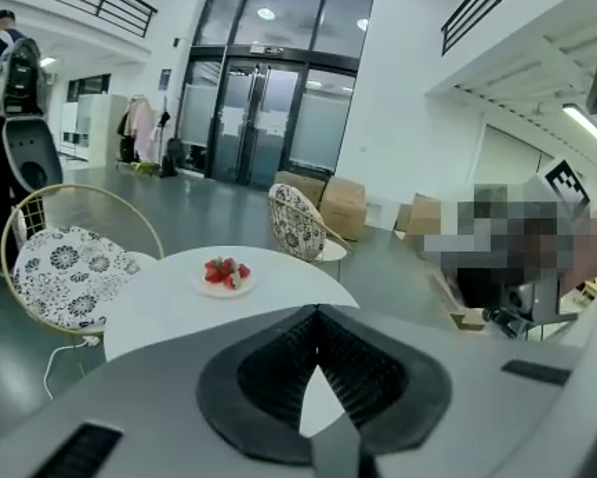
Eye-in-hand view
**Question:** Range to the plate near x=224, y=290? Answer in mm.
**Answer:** 425 millimeters

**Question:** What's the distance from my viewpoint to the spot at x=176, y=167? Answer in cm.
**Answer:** 374.1 centimeters

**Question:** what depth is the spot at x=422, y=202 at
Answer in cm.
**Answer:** 312.1 centimeters

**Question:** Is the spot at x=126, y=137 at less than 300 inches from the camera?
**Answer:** yes

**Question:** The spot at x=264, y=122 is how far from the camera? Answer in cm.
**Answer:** 351.1 centimeters

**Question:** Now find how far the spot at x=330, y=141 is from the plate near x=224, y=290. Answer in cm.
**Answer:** 357.5 centimeters

